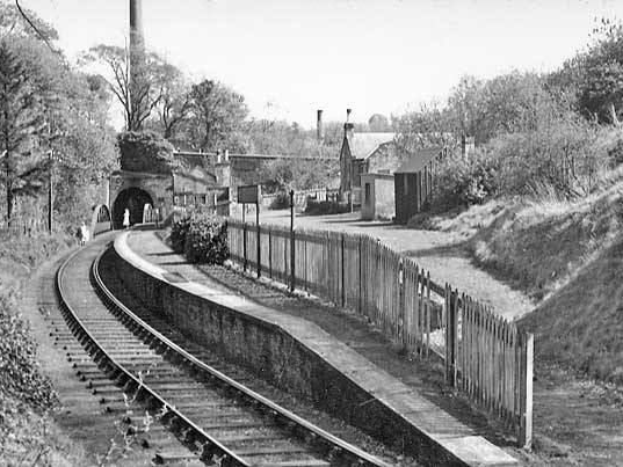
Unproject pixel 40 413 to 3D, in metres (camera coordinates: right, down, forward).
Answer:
(-3.94, 2.61, 13.31)

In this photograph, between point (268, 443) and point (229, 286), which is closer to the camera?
point (268, 443)

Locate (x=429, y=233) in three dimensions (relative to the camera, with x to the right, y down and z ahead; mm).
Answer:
(3953, 0, 30800)

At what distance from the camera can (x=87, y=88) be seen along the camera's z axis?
194 feet

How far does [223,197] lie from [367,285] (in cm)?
5334

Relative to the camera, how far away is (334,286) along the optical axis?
62.1 feet

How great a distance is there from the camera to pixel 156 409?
43.7 feet

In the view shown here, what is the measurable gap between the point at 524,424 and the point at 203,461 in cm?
362

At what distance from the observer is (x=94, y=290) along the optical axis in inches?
1210

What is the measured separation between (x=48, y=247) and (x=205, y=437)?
1389 inches

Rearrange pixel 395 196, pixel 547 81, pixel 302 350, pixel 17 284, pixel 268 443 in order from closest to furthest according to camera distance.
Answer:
pixel 268 443, pixel 302 350, pixel 17 284, pixel 395 196, pixel 547 81

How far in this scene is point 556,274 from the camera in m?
17.9

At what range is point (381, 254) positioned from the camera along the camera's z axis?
52.0ft

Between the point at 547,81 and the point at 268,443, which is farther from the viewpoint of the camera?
the point at 547,81

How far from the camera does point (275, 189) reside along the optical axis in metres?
77.2

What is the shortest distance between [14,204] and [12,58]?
726 centimetres

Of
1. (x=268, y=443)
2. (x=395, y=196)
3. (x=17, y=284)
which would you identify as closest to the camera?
(x=268, y=443)

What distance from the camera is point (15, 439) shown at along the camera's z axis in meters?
9.98

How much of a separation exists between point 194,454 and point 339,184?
6441 centimetres

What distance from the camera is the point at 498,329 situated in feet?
33.7

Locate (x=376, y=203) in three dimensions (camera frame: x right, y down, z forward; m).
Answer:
(3.01, -1.40, 42.76)

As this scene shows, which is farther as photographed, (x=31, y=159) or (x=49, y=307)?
(x=31, y=159)

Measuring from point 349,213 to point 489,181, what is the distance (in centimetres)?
1759
